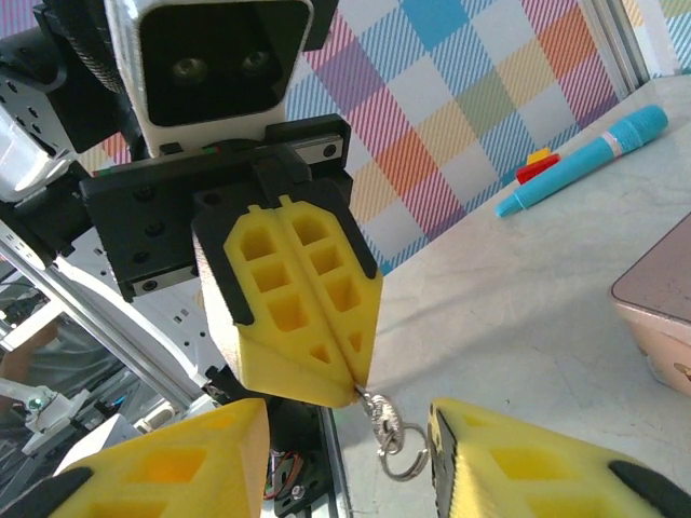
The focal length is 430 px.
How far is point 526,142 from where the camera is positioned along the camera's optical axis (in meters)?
0.784

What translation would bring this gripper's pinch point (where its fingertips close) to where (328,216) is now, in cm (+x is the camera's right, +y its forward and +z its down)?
(-0.5, 4.9, -5.0)

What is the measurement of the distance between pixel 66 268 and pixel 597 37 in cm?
88.9

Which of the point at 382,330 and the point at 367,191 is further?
the point at 367,191

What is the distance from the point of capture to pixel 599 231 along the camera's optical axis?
0.484 metres

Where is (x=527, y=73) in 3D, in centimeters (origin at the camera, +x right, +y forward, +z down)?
(33.1, 74.5, -33.1)

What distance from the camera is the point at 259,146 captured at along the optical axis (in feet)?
0.533

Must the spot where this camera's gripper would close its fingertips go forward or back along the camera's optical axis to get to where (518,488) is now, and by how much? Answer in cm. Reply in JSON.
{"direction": "back", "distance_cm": 3.4}

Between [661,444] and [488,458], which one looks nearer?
[488,458]

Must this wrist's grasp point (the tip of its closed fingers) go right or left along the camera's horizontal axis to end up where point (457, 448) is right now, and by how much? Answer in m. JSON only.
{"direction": "right", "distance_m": 0.018}

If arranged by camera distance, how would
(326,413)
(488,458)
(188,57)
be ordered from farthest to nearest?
(326,413) > (188,57) > (488,458)

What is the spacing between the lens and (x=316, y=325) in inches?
4.93

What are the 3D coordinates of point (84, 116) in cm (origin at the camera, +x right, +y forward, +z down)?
(-13.1, 21.6, -7.4)

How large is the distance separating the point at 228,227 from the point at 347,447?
1.305 ft

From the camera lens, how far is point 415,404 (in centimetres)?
45.1

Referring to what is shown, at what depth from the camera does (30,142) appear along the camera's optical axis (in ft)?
0.920

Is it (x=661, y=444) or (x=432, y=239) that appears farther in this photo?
(x=432, y=239)

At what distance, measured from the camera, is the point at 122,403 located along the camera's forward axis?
3.656 feet

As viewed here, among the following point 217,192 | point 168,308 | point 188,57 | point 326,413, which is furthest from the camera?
point 326,413

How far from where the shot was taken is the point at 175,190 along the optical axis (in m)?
0.138

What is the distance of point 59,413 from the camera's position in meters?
1.124

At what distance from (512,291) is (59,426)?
3.884ft

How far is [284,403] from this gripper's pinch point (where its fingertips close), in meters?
0.422

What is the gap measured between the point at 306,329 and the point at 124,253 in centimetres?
7.2

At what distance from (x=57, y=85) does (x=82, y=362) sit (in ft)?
3.892

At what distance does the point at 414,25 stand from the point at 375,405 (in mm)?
724

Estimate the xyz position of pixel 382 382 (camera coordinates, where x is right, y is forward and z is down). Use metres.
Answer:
(0.051, 0.514, 0.148)
